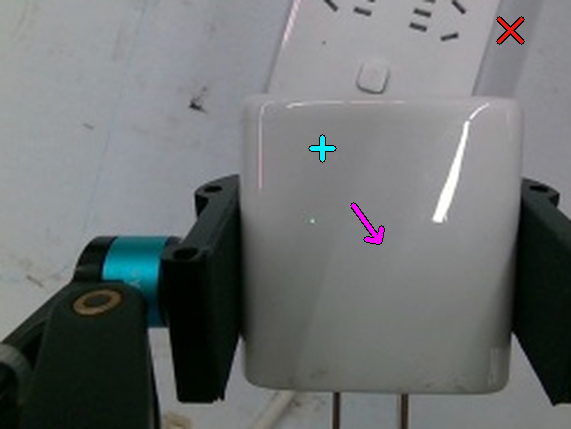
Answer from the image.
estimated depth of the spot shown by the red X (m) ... 0.232
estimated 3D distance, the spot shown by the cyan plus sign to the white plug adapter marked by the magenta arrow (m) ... 0.016
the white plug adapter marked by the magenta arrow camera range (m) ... 0.071
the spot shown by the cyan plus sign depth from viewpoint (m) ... 0.071
